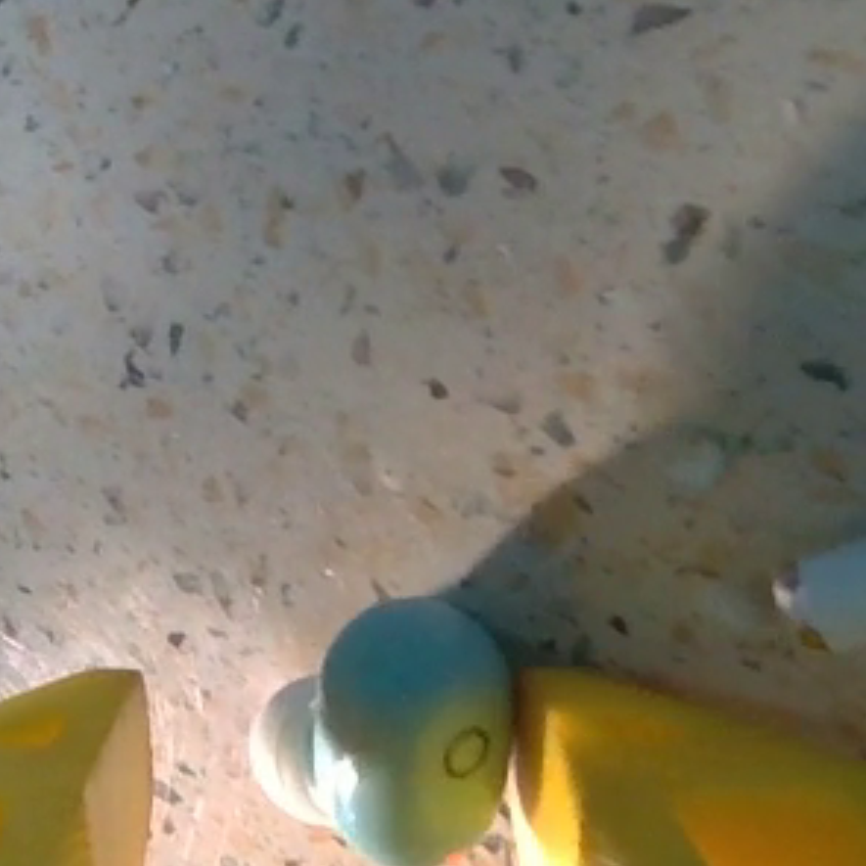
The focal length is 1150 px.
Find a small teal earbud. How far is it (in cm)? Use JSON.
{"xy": [388, 752], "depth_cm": 8.7}
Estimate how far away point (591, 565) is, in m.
0.087
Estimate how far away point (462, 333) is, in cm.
8.8
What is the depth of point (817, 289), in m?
0.074
